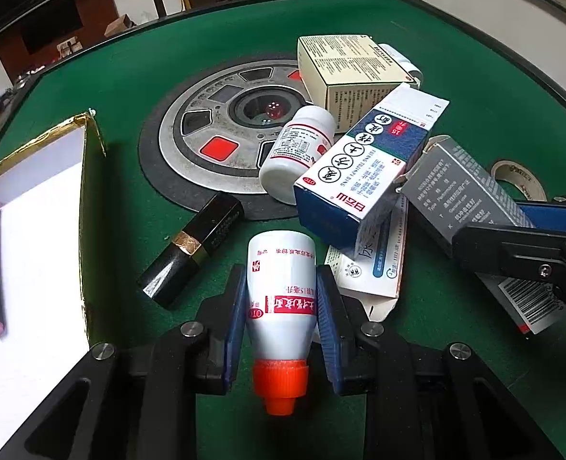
how about the point at (95, 3), is it farther than 100 inches from the camera
[A] Yes [B] No
Answer: [B]
how about the point at (308, 412), is it farther than 9.8 inches from the camera
[A] Yes [B] No
Answer: [B]
how about the point at (234, 168), is it farther than 20 inches from the camera
[A] No [B] Yes
Answer: [A]
